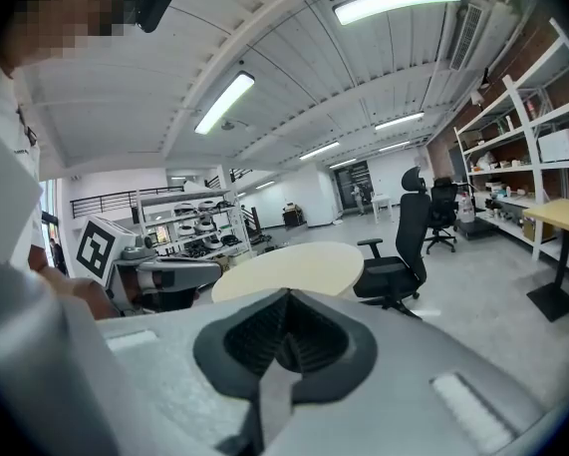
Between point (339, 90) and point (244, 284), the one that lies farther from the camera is point (339, 90).
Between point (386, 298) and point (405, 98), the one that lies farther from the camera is point (405, 98).
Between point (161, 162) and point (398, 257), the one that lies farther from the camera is point (161, 162).
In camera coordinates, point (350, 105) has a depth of 2.17 meters.
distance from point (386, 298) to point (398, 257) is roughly 0.37 meters
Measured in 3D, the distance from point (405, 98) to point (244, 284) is 4.07 meters.
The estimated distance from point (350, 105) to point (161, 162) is 3.76 meters.
